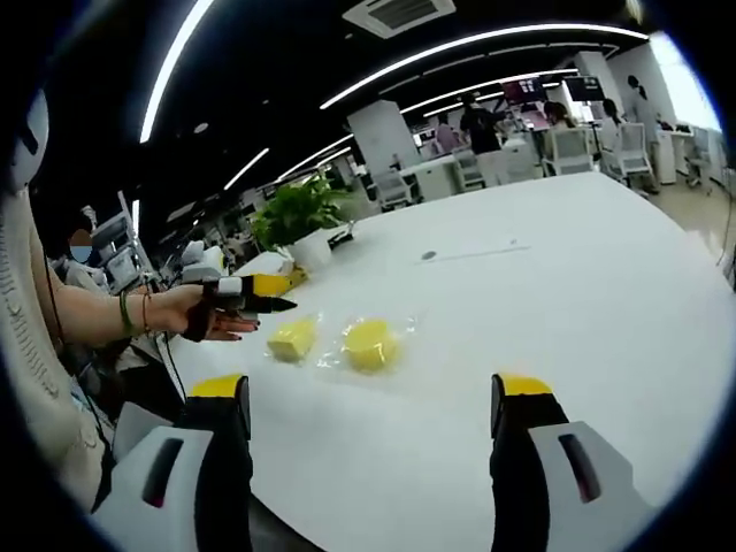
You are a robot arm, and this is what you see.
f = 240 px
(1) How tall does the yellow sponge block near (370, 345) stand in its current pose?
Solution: About 4.0 cm
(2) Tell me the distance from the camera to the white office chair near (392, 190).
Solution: About 342.5 cm
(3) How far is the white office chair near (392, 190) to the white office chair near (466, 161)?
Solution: About 117.7 cm
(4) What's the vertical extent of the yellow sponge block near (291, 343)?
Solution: About 4.2 cm
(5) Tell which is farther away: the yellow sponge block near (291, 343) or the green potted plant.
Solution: The green potted plant
